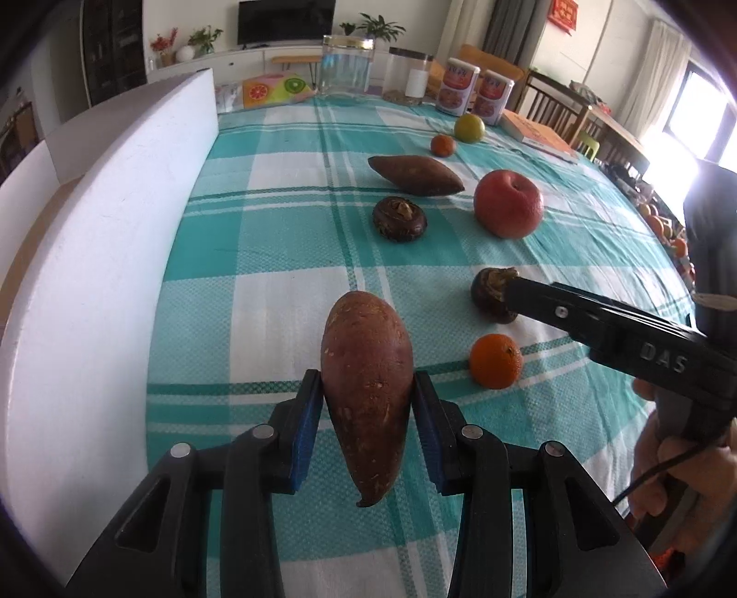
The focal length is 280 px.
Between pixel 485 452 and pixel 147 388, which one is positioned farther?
pixel 147 388

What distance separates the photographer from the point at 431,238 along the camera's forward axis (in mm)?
226

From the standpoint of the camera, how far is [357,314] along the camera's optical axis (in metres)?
0.114

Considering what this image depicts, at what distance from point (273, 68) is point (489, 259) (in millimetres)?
2665

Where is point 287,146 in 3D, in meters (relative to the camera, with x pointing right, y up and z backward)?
(-0.089, 0.183, -0.284)

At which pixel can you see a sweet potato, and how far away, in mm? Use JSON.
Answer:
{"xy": [367, 391], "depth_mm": 95}

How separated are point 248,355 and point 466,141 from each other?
419 mm

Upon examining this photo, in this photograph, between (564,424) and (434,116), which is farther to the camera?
(434,116)

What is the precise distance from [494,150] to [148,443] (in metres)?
0.542

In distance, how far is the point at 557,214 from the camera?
11.98 inches

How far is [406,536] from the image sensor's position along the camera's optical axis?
0.356 feet

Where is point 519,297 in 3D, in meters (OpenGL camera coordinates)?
(0.079, 0.004, -0.130)

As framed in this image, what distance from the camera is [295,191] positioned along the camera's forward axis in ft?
0.775

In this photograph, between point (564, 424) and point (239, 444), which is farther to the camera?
point (564, 424)

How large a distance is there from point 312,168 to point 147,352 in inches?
8.85

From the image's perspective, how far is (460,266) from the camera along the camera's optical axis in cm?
21.4

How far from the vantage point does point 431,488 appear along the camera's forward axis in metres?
0.125

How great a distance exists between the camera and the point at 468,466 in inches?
2.56
